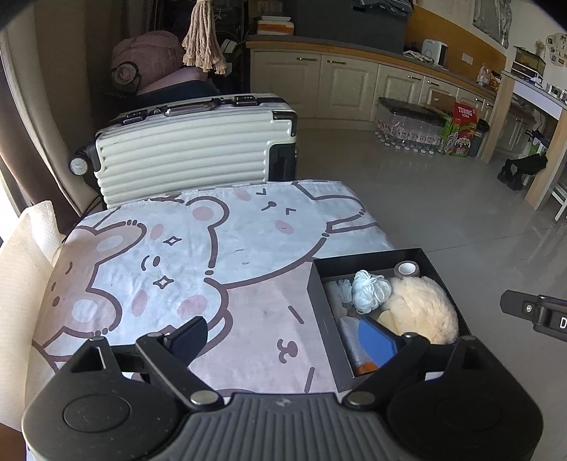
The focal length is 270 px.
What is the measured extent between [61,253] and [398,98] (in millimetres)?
1776

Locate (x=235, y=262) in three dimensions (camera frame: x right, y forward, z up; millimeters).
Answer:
(-83, 454, -54)

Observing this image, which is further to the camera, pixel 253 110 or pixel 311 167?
pixel 311 167

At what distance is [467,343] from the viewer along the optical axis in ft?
0.246

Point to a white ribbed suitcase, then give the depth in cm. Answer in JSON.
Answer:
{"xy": [191, 149], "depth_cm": 54.0}

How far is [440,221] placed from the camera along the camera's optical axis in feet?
2.895

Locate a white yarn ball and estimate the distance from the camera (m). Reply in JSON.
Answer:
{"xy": [369, 291], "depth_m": 0.359}

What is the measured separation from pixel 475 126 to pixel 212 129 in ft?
5.608

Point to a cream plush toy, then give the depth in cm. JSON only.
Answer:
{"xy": [418, 309], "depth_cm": 32.0}

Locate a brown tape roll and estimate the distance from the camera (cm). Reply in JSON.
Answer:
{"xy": [407, 269], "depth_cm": 40.6}

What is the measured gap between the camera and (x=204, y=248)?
0.475m

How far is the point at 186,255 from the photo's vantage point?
1.512ft

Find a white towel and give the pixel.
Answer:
(20,269)

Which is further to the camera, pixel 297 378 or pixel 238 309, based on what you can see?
pixel 238 309

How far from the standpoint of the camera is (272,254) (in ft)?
1.542

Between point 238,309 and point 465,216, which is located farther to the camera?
point 465,216

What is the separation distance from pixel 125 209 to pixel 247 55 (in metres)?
1.004

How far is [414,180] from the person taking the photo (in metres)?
1.105

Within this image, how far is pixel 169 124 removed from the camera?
49.3 cm

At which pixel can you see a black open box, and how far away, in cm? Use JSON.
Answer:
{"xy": [315, 283], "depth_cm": 36.8}

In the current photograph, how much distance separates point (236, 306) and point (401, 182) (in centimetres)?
96.3

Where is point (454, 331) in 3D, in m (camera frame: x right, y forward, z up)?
(0.236, 0.288, -0.130)

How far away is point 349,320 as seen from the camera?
0.331m
